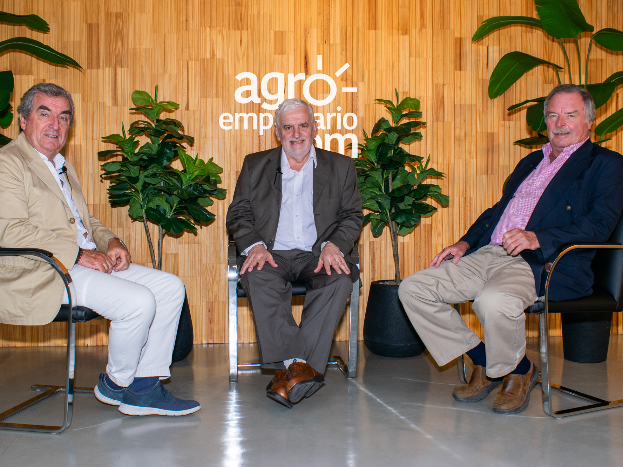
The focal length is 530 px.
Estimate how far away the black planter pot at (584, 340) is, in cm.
306.6
